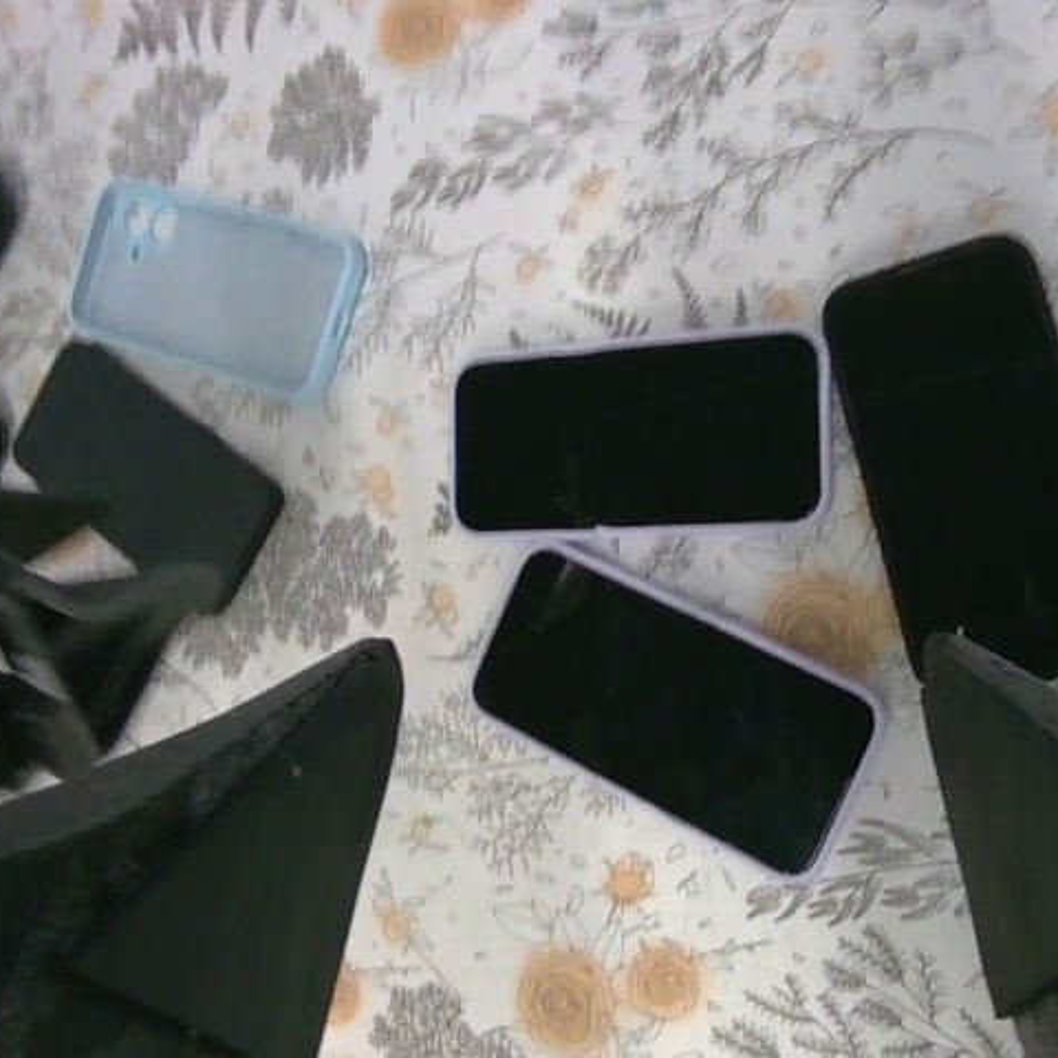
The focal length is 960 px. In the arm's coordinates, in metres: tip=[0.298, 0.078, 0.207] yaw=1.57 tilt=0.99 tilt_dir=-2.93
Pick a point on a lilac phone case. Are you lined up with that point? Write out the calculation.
Lilac phone case: pixel (587, 560)
Where the gripper would land if it went straight down: (838, 634)
Error right in the picture ≈ -0.093 m
Error up in the picture ≈ 0.028 m
Picture right, in the arm's axes = (cos(yaw), sin(yaw)) = (cos(1.57), sin(1.57)) = (0.001, 1.000)
Picture up, in the arm's axes = (-sin(yaw), cos(yaw)) = (-1.000, 0.001)
Move = error right · picture right + error up · picture up = -0.093 · (0.001, 1.000) + 0.028 · (-1.000, 0.001) = (-0.028, -0.093) m
Target = tip + move = (0.298, 0.078) + (-0.028, -0.093) = (0.270, -0.015) m
Distance to move = √((-0.028)² + (-0.093)²) = 0.097 m
Lined up (within 0.02 m)? 0.097 ≥ 0.02, so no
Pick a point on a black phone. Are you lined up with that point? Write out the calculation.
Black phone: pixel (975, 461)
Where the gripper would land if it went straight down: (838, 634)
Error right in the picture ≈ 0.048 m
Error up in the picture ≈ 0.058 m
Picture right, in the arm's axes = (cos(yaw), sin(yaw)) = (cos(1.57), sin(1.57)) = (0.001, 1.000)
Picture up, in the arm's axes = (-sin(yaw), cos(yaw)) = (-1.000, 0.001)
Move = error right · picture right + error up · picture up = 0.048 · (0.001, 1.000) + 0.058 · (-1.000, 0.001) = (-0.058, 0.048) m
Target = tip + move = (0.298, 0.078) + (-0.058, 0.048) = (0.240, 0.126) m
Distance to move = √((-0.058)² + 0.048²) = 0.075 m
Lined up (within 0.02 m)? 0.075 ≥ 0.02, so no
